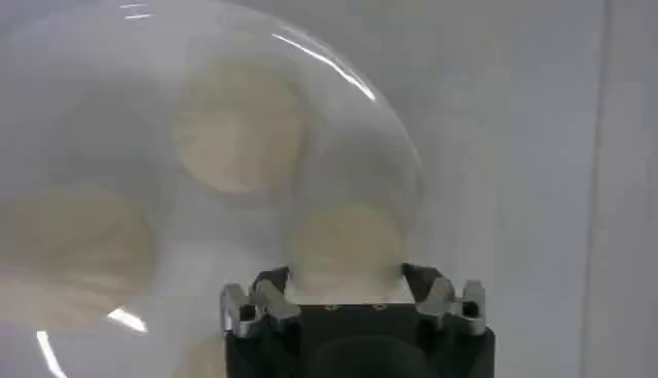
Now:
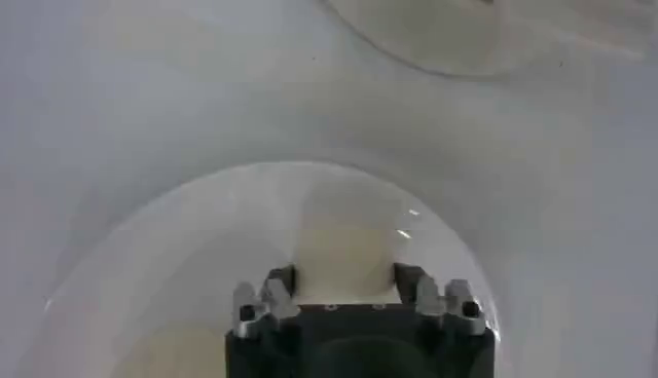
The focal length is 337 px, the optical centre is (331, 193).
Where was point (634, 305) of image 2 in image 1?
[565, 161]
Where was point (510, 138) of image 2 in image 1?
out of view
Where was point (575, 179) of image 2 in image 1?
[498, 34]
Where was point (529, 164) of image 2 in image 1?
[449, 19]
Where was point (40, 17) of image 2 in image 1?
out of view
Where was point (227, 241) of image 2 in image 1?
[112, 92]
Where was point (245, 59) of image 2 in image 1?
out of view
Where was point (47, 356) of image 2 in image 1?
out of view
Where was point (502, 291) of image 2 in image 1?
[428, 148]
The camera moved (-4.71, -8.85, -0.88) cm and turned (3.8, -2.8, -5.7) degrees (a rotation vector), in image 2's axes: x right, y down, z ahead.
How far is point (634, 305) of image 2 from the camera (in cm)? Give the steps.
Match in image 1: (565, 161)
Lens distortion: small
Without the rotation = (565, 161) rotated by (-3.8, 2.8, 5.7) degrees = (591, 208)
Disparity in y = 208 - 305 = -97 px
Pixels from centre = 208 - 193 = 15 px
Depth = (focal length * move down - pixels from centre * move ahead) / disparity = (337 * (-8.85) - 15 * (-0.88)) / (-97) = (-2982.45 - (-13.2)) / (-97) = -2969.25 / (-97) = 30.6 cm
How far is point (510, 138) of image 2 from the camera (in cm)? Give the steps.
Match in image 1: out of view, so can't triangulate
Depth by eye ≈ 28.0 cm
